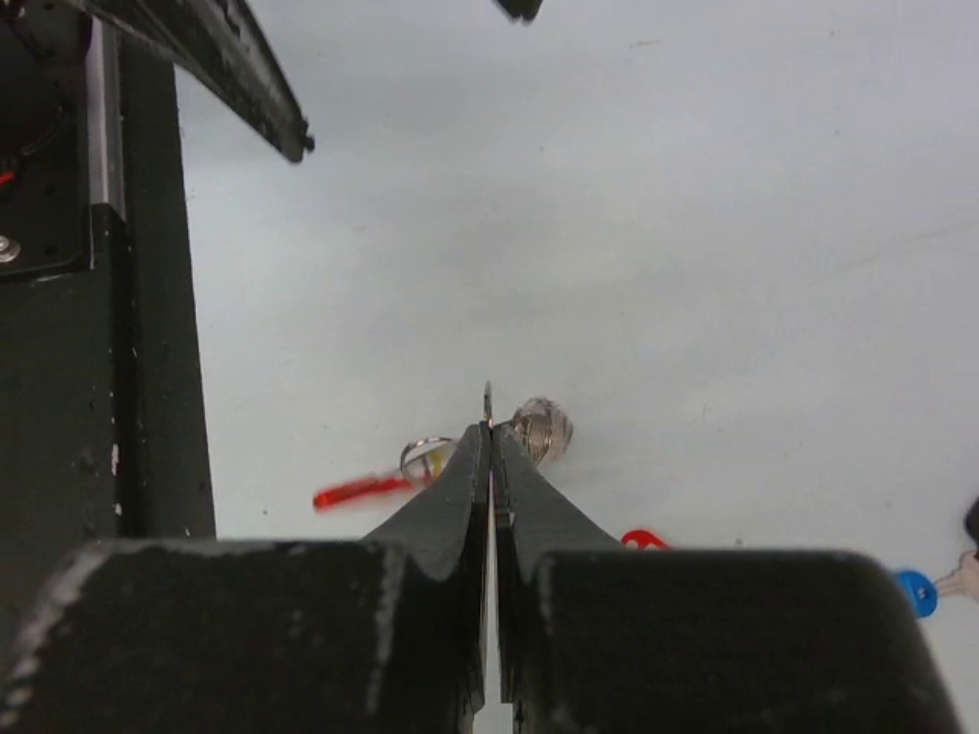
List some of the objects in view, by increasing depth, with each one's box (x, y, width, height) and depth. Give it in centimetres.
red plastic strip: [314, 476, 101, 35]; 29.2 cm
blue key: [896, 570, 43, 48]; 29.2 cm
silver metal part: [509, 398, 65, 67]; 30.4 cm

